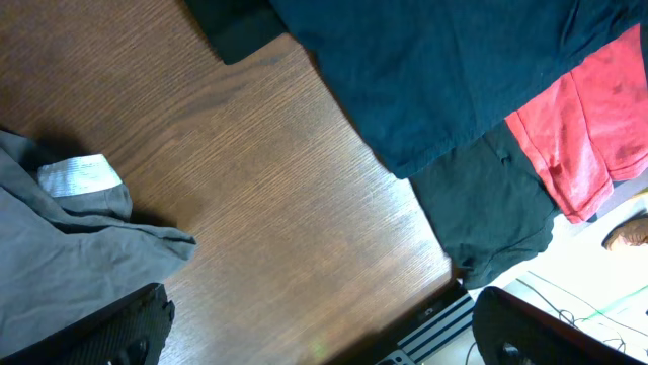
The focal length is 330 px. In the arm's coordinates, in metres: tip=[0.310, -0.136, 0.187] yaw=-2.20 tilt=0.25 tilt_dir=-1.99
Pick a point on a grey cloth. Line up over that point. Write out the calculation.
Grey cloth: at (79, 258)
Where the gripper would land: (265, 137)
Offset right in the picture ~ -0.151 m
Offset up in the picture ~ -0.084 m
Picture right, in the arm's axes = (cos(yaw), sin(yaw)) = (cos(-2.20), sin(-2.20)) = (-0.589, -0.808)
Picture up, in the arm's axes = (-sin(yaw), cos(yaw)) = (0.808, -0.589)
Move = offset right * picture right + offset up * picture up = -0.151 * (-0.589, -0.808) + (-0.084) * (0.808, -0.589) = (0.021, 0.171) m
Goal = tip + move = (0.310, -0.136) + (0.021, 0.171) = (0.331, 0.035) m
Length of the move = sqrt(0.021**2 + 0.171**2) = 0.172 m
Lined up before moving (within 0.02 m)? 0.172 >= 0.02, so no
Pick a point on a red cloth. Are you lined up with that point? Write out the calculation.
Red cloth: at (579, 127)
Where the gripper would land: (265, 137)
Offset right in the picture ~ 0.299 m
Offset up in the picture ~ 0.002 m
Picture right, in the arm's axes = (cos(yaw), sin(yaw)) = (cos(-2.20), sin(-2.20)) = (-0.589, -0.808)
Picture up, in the arm's axes = (-sin(yaw), cos(yaw)) = (0.808, -0.589)
Move = offset right * picture right + offset up * picture up = 0.299 * (-0.589, -0.808) + 0.002 * (0.808, -0.589) = (-0.174, -0.243) m
Goal = tip + move = (0.310, -0.136) + (-0.174, -0.243) = (0.136, -0.379) m
Length of the move = sqrt((-0.174)**2 + (-0.243)**2) = 0.299 m
Lined up (within 0.02 m)? 0.299 >= 0.02, so no
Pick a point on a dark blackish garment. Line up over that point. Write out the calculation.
Dark blackish garment: at (489, 207)
Where the gripper would land: (265, 137)
Offset right in the picture ~ 0.224 m
Offset up in the picture ~ -0.082 m
Picture right, in the arm's axes = (cos(yaw), sin(yaw)) = (cos(-2.20), sin(-2.20)) = (-0.589, -0.808)
Picture up, in the arm's axes = (-sin(yaw), cos(yaw)) = (0.808, -0.589)
Move = offset right * picture right + offset up * picture up = 0.224 * (-0.589, -0.808) + (-0.082) * (0.808, -0.589) = (-0.198, -0.133) m
Goal = tip + move = (0.310, -0.136) + (-0.198, -0.133) = (0.112, -0.269) m
Length of the move = sqrt((-0.198)**2 + (-0.133)**2) = 0.239 m
Lined up before moving (within 0.02 m)? 0.239 >= 0.02, so no
